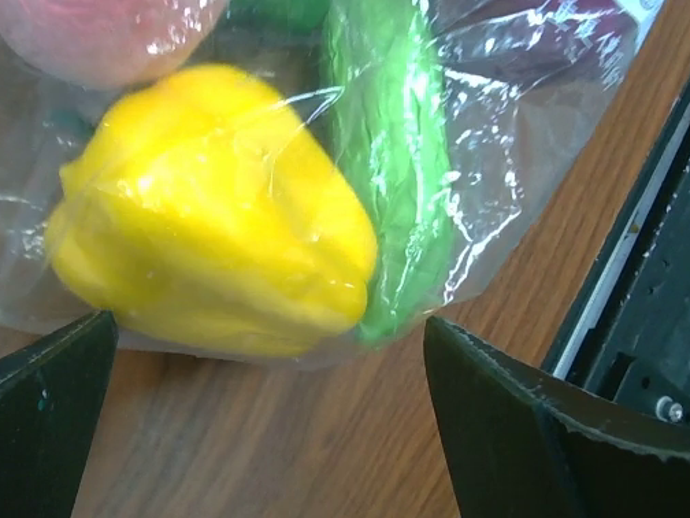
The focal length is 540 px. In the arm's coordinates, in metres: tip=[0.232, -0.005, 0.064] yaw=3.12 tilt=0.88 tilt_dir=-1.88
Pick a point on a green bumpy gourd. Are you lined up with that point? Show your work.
Green bumpy gourd: pixel (390, 152)
Spot straight below the gripper: (268, 328)
Offset right in the picture: about 0.034 m
Offset up in the picture: about 0.049 m
Picture right, in the arm's axes = (cos(yaw), sin(yaw)) = (cos(3.12), sin(3.12)) = (-1.000, 0.022)
Picture up, in the arm's axes = (-sin(yaw), cos(yaw)) = (-0.022, -1.000)
Move = offset right * picture right + offset up * picture up = 0.034 * (-1.000, 0.022) + 0.049 * (-0.022, -1.000) = (-0.035, -0.048) m
Target = tip + move = (0.232, -0.005) + (-0.035, -0.048) = (0.197, -0.053) m
Length of the move = sqrt((-0.035)^2 + (-0.048)^2) = 0.059 m
Lined up (within 0.02 m)? 0.059 >= 0.02, so no
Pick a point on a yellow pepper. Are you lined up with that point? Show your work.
Yellow pepper: pixel (204, 222)
Spot straight below the gripper: (268, 328)
Offset right in the picture: about -0.022 m
Offset up in the picture: about 0.029 m
Picture right, in the arm's axes = (cos(yaw), sin(yaw)) = (cos(3.12), sin(3.12)) = (-1.000, 0.022)
Picture up, in the arm's axes = (-sin(yaw), cos(yaw)) = (-0.022, -1.000)
Move = offset right * picture right + offset up * picture up = -0.022 * (-1.000, 0.022) + 0.029 * (-0.022, -1.000) = (0.021, -0.029) m
Target = tip + move = (0.232, -0.005) + (0.021, -0.029) = (0.253, -0.034) m
Length of the move = sqrt(0.021^2 + (-0.029)^2) = 0.036 m
Lined up (within 0.02 m)? 0.036 >= 0.02, so no
